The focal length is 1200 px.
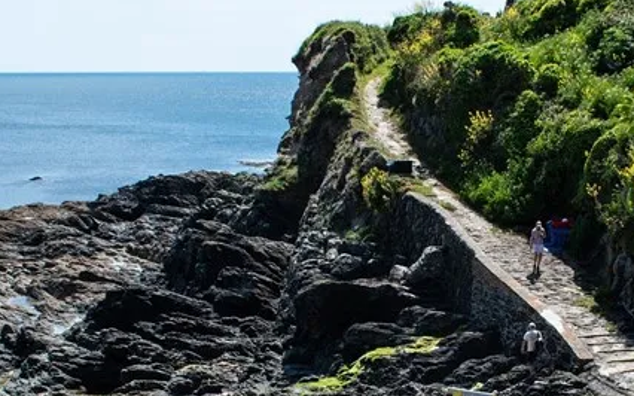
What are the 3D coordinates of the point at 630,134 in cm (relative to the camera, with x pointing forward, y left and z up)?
(2233, -586, 118)

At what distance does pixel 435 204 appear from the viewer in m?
27.0

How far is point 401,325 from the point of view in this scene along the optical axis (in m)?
23.5

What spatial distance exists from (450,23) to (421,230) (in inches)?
550

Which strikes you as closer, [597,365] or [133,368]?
[597,365]

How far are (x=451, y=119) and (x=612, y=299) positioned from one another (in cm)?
1098

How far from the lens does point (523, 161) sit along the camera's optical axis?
86.7ft

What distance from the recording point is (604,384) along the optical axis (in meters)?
17.7

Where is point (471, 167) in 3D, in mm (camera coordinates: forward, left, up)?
(28522, -3675, 721)

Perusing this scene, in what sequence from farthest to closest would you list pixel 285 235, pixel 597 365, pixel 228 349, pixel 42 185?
pixel 42 185, pixel 285 235, pixel 228 349, pixel 597 365

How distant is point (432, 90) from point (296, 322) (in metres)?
10.1

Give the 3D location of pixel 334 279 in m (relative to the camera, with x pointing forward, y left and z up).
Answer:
(26.93, -0.39, -1.83)

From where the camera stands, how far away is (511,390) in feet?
61.2

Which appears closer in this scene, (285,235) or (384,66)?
(285,235)

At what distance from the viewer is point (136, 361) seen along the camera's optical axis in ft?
81.5

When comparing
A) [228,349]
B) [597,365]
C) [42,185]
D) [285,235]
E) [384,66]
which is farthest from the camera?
[42,185]

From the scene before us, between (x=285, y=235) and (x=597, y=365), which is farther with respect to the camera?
(x=285, y=235)

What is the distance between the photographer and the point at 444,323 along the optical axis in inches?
906

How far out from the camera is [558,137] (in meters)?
25.2

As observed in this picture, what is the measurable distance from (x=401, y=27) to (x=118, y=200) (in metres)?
13.8

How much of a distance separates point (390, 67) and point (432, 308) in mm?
18364

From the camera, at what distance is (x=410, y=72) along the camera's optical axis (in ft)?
120

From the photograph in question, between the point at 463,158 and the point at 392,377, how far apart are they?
923 centimetres
